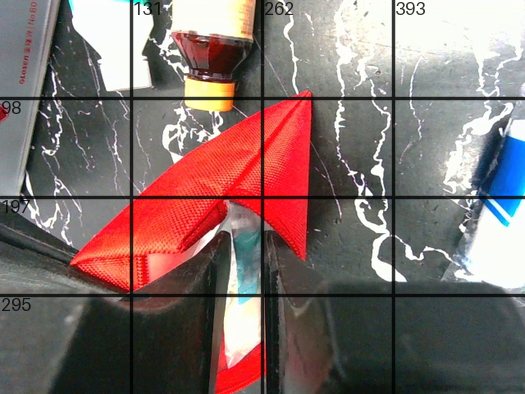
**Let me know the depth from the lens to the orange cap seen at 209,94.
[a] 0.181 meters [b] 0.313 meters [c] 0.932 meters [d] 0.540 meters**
a

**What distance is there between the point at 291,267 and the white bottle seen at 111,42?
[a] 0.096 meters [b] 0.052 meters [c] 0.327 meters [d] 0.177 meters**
d

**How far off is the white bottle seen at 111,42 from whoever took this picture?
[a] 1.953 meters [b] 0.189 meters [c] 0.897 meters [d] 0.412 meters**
b

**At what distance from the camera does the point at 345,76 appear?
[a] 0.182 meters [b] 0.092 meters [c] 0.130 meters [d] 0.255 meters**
a

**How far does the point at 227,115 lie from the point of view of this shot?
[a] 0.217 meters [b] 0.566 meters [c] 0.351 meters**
a

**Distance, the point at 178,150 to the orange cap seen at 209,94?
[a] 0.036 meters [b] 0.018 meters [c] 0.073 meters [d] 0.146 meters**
c

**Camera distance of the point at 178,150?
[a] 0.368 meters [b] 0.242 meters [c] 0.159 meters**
b

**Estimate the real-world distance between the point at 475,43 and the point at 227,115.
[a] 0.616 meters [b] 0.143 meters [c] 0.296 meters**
b

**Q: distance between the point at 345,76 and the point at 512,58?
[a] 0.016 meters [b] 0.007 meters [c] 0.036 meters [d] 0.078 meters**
d

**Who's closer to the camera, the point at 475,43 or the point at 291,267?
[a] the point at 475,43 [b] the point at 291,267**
b

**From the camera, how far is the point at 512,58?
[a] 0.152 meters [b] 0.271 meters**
a

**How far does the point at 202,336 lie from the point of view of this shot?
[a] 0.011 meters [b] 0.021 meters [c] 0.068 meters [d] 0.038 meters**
c

